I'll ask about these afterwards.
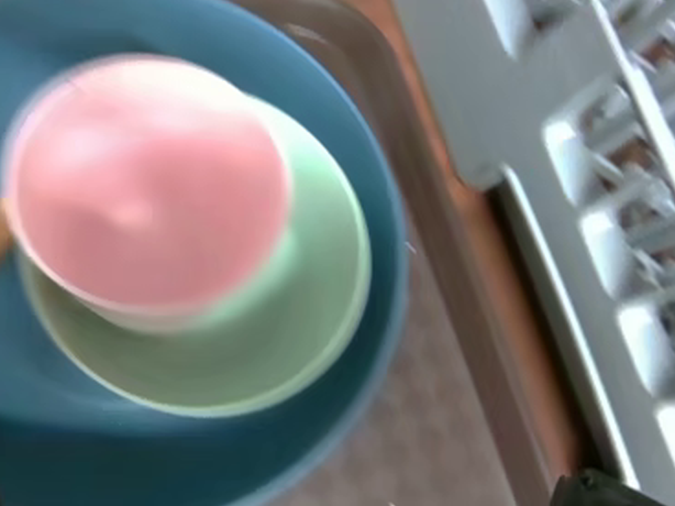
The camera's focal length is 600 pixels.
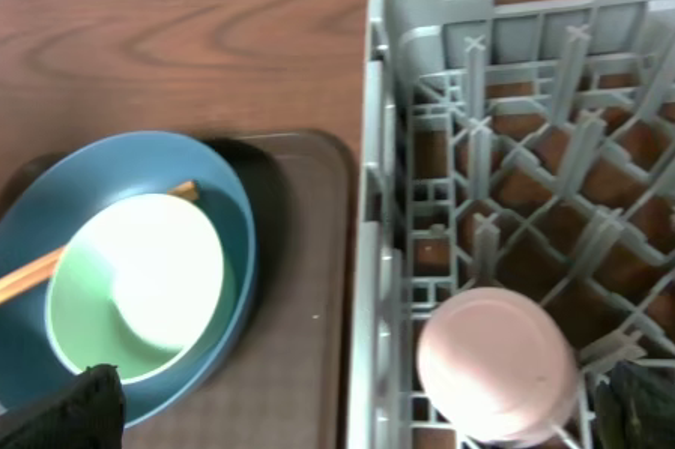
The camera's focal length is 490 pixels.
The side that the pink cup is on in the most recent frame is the right.
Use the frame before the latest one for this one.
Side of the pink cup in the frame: left.
